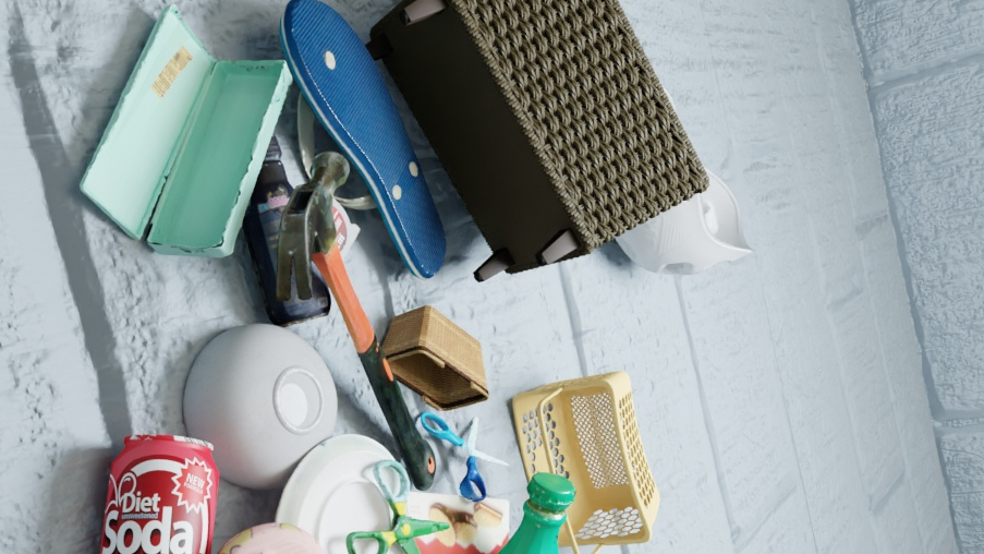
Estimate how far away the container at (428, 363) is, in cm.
98.0
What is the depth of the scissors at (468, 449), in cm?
100.7
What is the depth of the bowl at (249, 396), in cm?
80.4
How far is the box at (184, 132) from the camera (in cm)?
77.4
